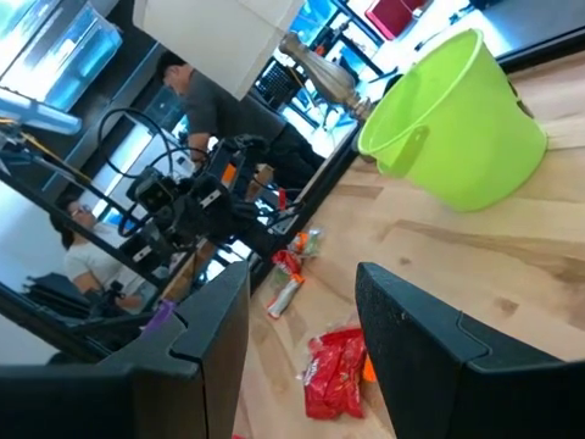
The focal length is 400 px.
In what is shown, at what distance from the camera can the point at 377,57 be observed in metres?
4.358

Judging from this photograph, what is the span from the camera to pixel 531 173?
353 millimetres

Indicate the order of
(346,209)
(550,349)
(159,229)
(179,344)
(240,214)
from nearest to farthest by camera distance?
(179,344) < (550,349) < (159,229) < (346,209) < (240,214)

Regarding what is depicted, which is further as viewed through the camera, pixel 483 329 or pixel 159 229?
pixel 159 229

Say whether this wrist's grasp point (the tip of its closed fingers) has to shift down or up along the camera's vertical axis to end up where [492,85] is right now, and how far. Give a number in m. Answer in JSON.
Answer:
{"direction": "up", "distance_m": 0.124}

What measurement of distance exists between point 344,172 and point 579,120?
1.531 feet

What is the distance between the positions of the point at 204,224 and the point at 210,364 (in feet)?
1.861

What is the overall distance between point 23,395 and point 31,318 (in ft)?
2.638

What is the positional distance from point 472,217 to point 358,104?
362 millimetres

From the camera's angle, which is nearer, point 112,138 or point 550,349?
point 550,349

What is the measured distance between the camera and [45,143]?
3.862 m

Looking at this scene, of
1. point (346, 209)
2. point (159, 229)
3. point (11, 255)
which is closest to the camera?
point (159, 229)

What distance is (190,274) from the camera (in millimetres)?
1877

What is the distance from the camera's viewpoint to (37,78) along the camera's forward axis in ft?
11.121

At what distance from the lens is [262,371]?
20.10 inches

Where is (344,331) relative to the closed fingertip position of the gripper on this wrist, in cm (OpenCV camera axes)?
(4.5, 9.3, 28.7)

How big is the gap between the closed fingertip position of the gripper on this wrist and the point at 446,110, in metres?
0.254

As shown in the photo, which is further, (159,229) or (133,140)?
(133,140)

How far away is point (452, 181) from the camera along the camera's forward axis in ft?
1.172

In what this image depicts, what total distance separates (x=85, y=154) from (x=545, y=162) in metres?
4.407

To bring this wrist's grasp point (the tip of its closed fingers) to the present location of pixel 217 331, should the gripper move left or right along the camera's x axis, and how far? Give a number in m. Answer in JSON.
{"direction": "left", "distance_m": 0.018}

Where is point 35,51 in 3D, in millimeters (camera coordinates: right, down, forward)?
(-2149, -1404, 3183)

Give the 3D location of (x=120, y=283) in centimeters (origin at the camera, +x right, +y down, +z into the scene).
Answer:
(-93.8, 34.7, 210.9)

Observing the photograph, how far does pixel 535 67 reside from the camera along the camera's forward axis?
0.460 meters

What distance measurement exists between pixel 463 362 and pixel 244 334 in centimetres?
4.9

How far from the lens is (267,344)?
0.549 meters

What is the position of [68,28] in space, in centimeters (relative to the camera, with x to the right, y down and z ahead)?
(-199.9, -170.5, 340.9)
